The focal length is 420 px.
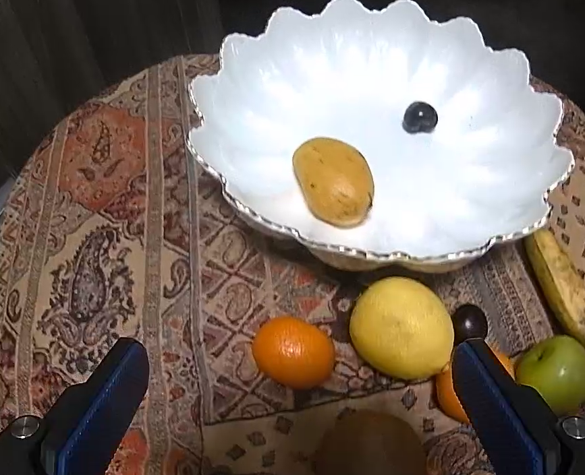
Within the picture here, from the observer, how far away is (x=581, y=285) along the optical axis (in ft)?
0.770

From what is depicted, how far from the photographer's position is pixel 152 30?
53.9 cm

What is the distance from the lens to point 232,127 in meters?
0.309

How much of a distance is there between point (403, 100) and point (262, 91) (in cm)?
12.9

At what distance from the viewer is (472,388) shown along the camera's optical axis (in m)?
0.096

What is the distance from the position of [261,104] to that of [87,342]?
23.2 cm

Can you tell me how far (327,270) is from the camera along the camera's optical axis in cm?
28.4

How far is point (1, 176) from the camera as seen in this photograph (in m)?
0.404

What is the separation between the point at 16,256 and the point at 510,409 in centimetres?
36.1

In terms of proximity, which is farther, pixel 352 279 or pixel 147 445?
pixel 352 279

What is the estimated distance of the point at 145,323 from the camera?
0.869ft

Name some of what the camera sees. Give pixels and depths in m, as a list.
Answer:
- green apple [557, 372]: 0.192 m
- bowl [508, 202]: 0.273 m
- long spotty banana [561, 286]: 0.237 m
- fuzzy brown kiwi [370, 468]: 0.173 m
- big round lemon [401, 328]: 0.207 m
- small round dark plum [419, 117]: 0.322 m

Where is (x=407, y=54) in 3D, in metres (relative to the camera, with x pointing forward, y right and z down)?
(0.360, 0.109, -0.175)

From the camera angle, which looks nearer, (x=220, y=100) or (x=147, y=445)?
(x=147, y=445)

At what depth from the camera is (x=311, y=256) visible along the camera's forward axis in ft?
0.952

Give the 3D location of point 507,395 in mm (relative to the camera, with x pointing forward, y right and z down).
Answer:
(81, 49, 36)

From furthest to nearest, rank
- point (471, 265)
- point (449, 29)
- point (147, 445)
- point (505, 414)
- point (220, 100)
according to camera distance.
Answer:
point (449, 29) → point (220, 100) → point (471, 265) → point (147, 445) → point (505, 414)

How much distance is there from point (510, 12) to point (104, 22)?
1.677 feet
